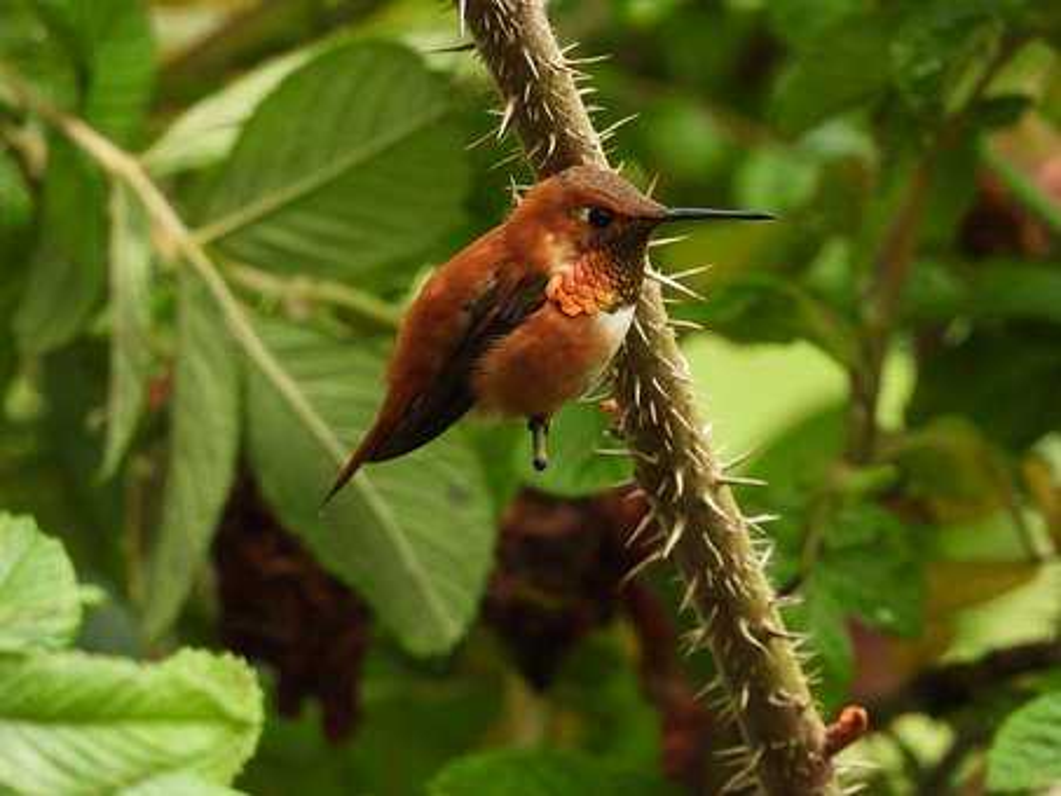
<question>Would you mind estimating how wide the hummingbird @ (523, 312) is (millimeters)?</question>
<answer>Around 24 millimeters, I'd say.</answer>
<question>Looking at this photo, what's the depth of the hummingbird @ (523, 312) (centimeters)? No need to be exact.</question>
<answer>Approximately 46 centimeters.</answer>
